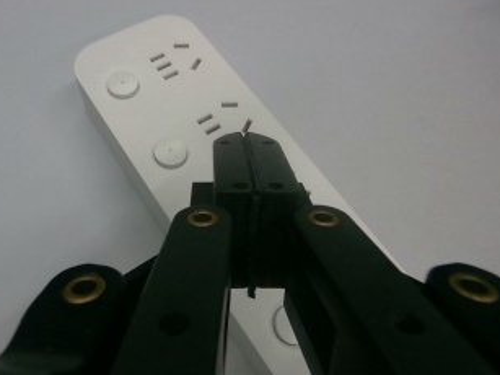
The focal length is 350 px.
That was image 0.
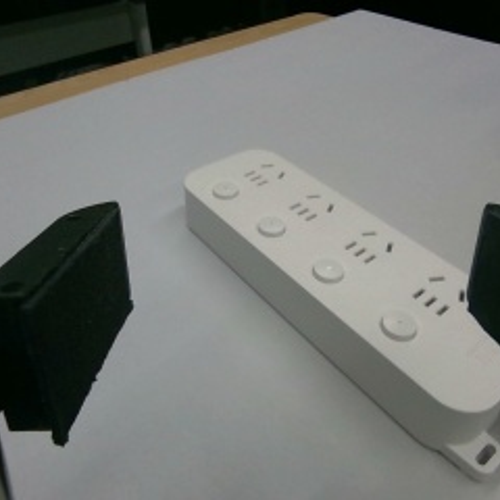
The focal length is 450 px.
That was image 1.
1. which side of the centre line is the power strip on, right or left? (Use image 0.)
left
